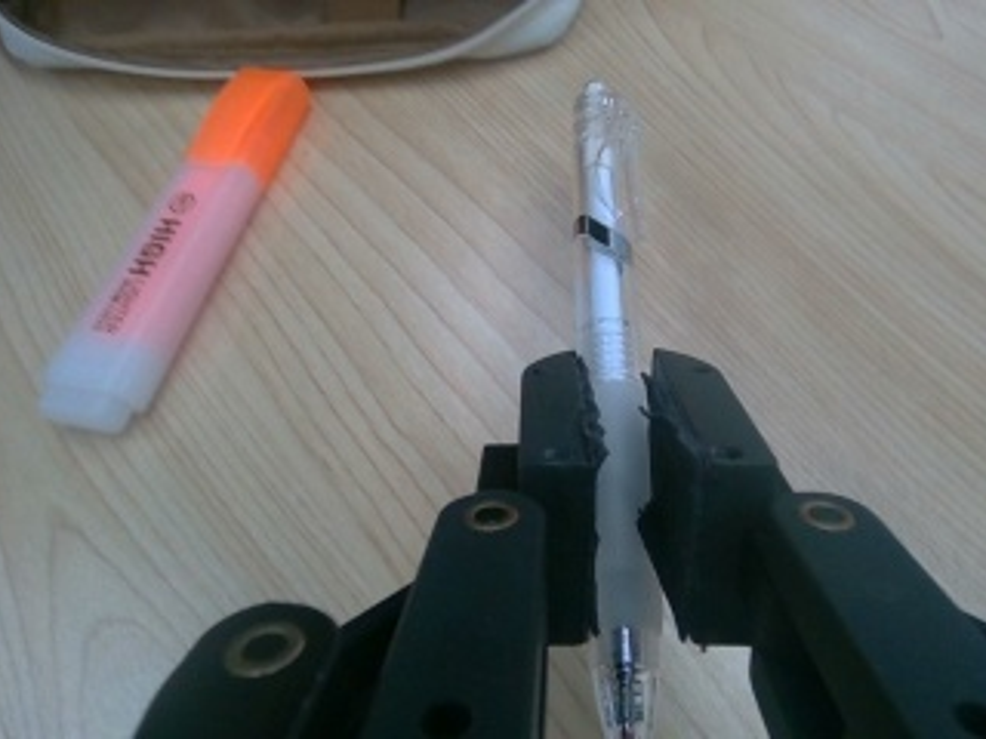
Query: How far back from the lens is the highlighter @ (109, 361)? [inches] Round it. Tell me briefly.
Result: The z-distance from the camera to the highlighter @ (109, 361) is 6 inches.
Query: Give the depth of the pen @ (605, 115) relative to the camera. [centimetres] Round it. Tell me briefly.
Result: The distance from the camera to the pen @ (605, 115) is 15 centimetres.
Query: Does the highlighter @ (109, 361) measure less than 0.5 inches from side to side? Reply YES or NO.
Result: NO
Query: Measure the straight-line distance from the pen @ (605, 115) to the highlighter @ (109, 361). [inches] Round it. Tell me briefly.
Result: Going straight from the pen @ (605, 115) to the highlighter @ (109, 361) covers 5 inches.
